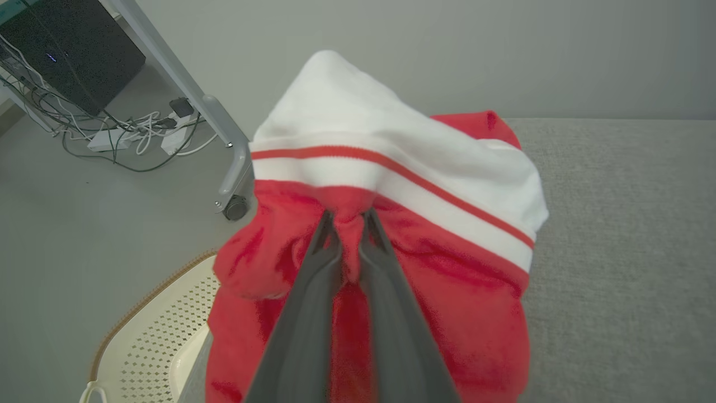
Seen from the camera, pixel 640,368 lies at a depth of 0.112 metres.
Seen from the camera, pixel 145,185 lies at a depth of 1.038 metres.
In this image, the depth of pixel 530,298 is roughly 0.141 metres.
